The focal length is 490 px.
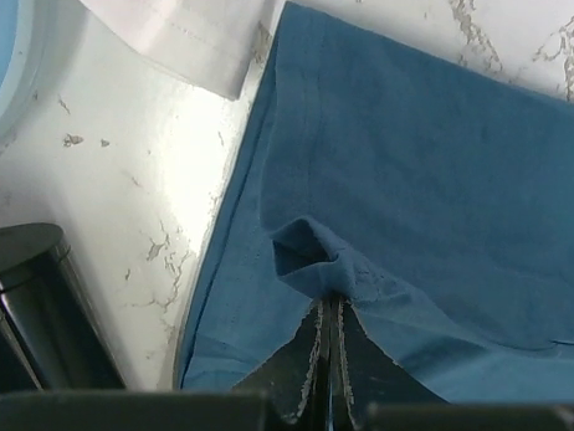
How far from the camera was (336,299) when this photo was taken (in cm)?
13.7

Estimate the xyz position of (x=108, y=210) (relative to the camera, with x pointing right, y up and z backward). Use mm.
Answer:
(-92, 2, -262)

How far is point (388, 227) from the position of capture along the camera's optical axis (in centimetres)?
26.1

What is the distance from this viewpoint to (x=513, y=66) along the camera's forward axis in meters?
0.230

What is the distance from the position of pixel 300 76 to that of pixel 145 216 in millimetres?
108

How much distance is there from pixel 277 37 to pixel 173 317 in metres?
0.163

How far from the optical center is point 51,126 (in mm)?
247

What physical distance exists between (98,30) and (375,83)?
0.417ft

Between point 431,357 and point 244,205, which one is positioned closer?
point 244,205

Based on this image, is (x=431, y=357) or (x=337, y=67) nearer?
(x=337, y=67)

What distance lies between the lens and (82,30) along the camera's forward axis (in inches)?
9.08

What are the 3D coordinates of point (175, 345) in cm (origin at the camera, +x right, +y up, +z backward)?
(-6.6, -7.8, -29.3)

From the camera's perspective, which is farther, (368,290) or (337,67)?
(337,67)

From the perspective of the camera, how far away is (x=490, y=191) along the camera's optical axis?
0.831 ft

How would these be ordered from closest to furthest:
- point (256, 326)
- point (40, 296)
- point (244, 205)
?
point (40, 296)
point (244, 205)
point (256, 326)

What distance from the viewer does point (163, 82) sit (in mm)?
238

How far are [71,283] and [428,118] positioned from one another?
19.1 cm

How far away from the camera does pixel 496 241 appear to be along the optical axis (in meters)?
0.265

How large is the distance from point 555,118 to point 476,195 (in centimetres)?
5.4

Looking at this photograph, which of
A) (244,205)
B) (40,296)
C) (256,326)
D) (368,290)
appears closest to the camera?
(368,290)

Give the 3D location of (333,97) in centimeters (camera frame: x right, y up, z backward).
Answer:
(2.3, 5.6, -23.6)

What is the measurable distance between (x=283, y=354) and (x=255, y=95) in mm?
167

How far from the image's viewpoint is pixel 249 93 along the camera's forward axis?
0.240 meters
